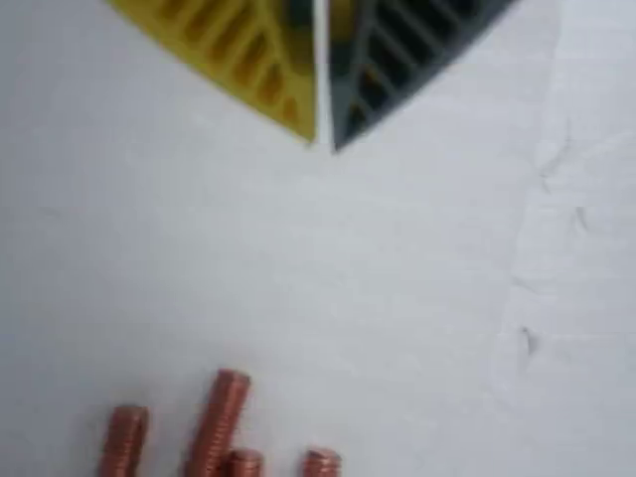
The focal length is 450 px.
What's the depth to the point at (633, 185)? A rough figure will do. roughly 22 cm
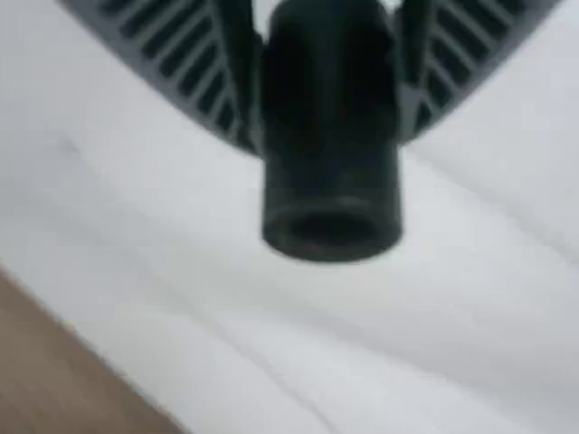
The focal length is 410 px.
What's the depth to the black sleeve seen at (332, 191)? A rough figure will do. roughly 7 cm
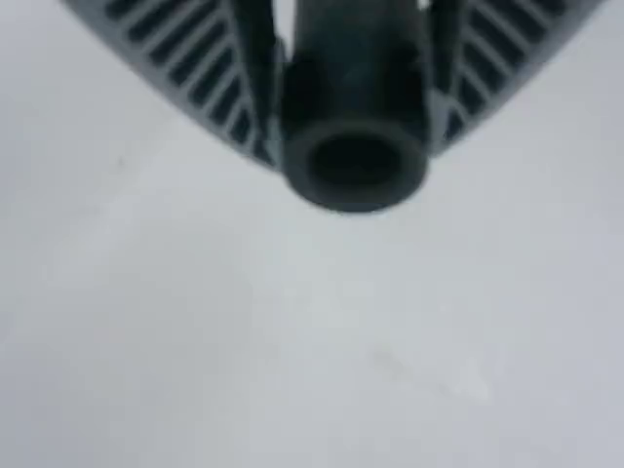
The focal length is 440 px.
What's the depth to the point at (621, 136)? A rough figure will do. roughly 14 cm
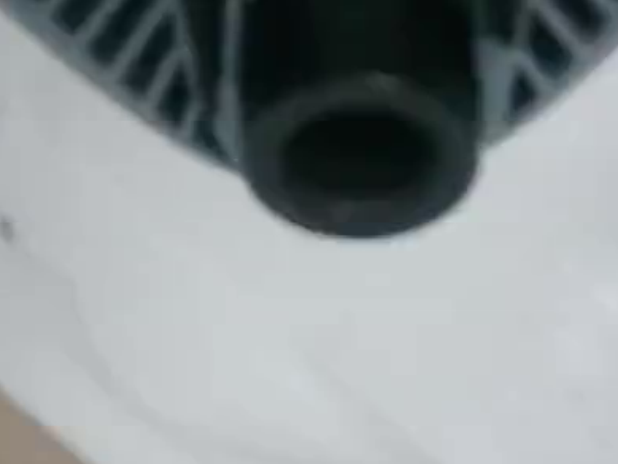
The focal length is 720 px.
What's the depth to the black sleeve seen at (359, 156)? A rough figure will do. roughly 9 cm
